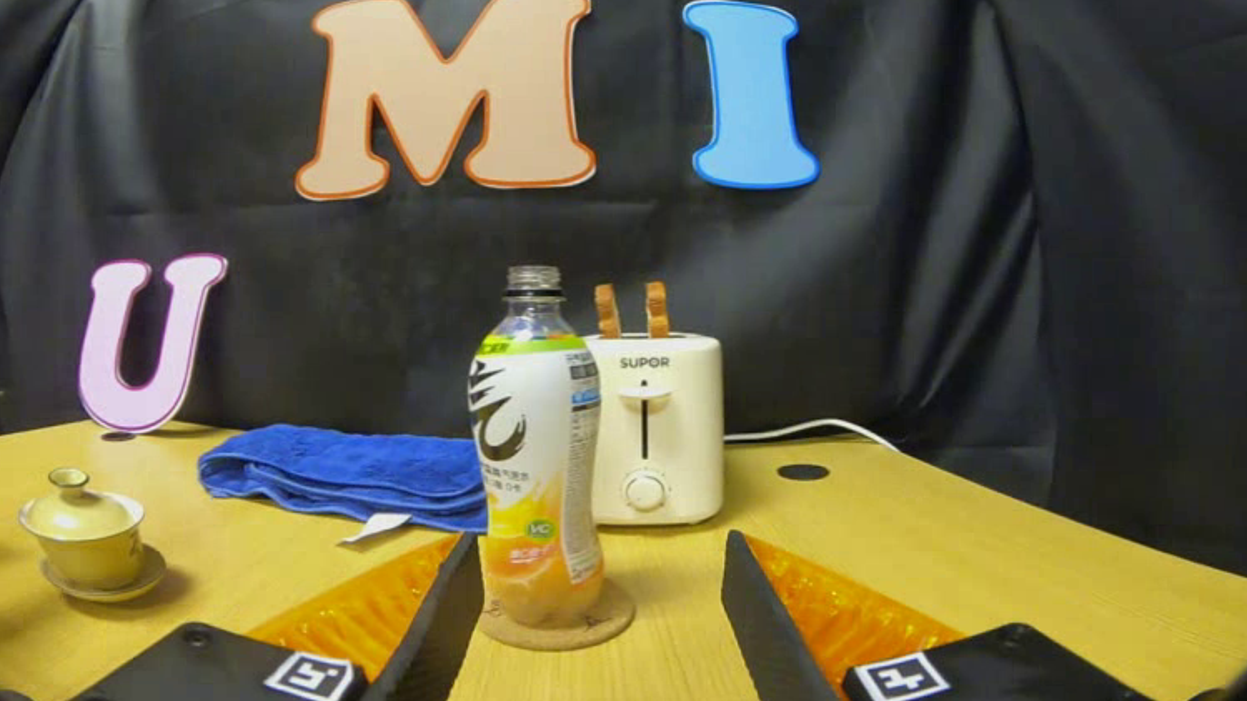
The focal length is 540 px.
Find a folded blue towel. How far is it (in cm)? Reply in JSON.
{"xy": [345, 472], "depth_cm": 43.6}
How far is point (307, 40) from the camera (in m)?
0.59
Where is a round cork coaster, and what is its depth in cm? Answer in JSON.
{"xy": [560, 636], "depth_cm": 23.9}
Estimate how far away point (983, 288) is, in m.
0.66
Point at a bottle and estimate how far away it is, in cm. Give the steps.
Pixel: (536, 452)
Edge pixels: (477, 446), (595, 444)
Size in pixels = √((595 - 477)² + (446 - 444)²) = 118 px
Actual size ≈ 5.7 cm
Depth = focal length · actual size / size in pixels = 540 · 5.7 / 118 = 26.1 cm
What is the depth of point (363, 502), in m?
0.40
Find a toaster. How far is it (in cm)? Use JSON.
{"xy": [648, 427], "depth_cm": 42.8}
